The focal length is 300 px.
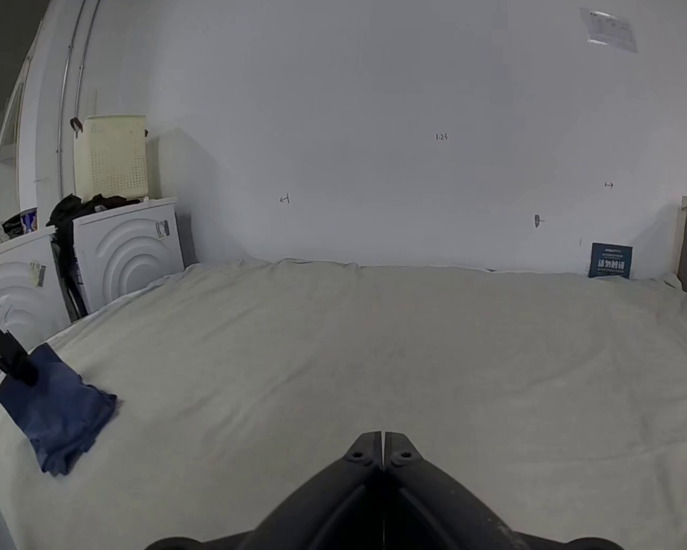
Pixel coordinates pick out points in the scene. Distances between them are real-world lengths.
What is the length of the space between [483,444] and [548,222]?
90.3 cm

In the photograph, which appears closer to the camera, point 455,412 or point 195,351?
point 455,412

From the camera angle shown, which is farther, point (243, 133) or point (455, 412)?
point (243, 133)

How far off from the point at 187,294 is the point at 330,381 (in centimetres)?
68.2

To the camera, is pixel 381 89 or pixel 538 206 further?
pixel 381 89

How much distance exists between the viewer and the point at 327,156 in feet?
3.731

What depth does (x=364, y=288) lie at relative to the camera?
811 millimetres

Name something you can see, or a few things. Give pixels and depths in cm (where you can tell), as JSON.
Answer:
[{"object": "shirt", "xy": [56, 414]}, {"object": "small dark sign", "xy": [608, 260], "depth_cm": 80.3}]

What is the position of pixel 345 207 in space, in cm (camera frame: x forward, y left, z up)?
(116.4, -0.3, 26.3)

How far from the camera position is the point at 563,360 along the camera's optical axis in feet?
1.254

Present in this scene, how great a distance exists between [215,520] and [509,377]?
415mm

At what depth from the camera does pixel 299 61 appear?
42.18 inches

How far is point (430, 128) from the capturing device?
3.153 feet

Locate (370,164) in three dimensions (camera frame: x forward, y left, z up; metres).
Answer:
(1.081, -0.090, 0.411)

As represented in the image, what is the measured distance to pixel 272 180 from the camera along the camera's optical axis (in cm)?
126.1

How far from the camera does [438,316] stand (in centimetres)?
60.4

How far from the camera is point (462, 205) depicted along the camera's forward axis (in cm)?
98.8

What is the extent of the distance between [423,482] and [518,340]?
49.6 centimetres
